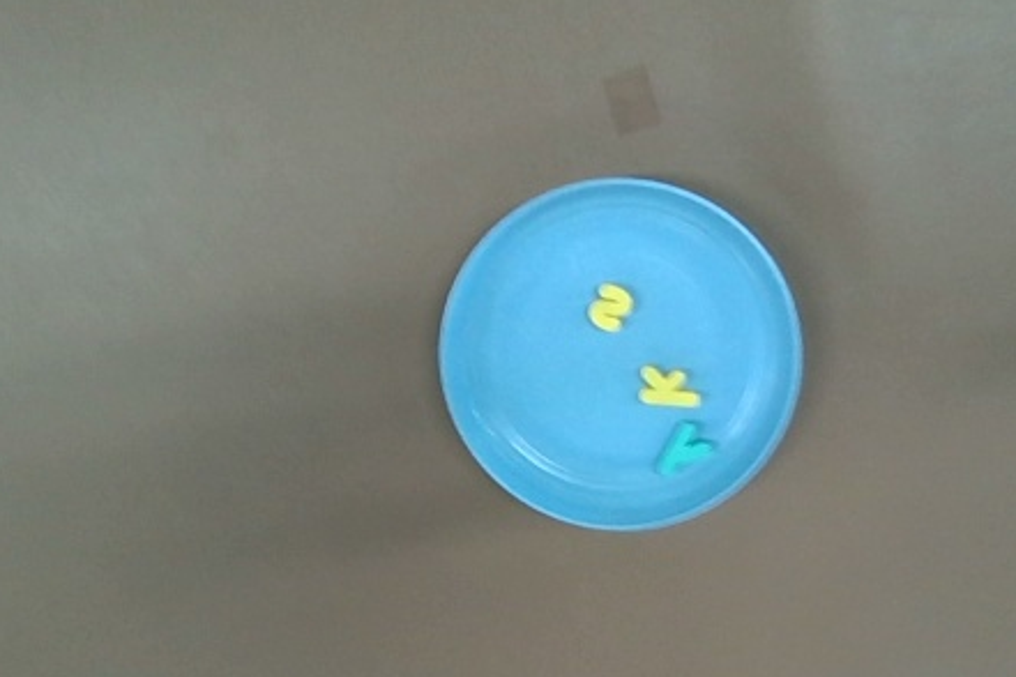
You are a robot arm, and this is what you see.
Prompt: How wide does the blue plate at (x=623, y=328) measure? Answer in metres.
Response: 0.197 m

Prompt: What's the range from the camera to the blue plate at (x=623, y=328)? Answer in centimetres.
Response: 50.0 cm

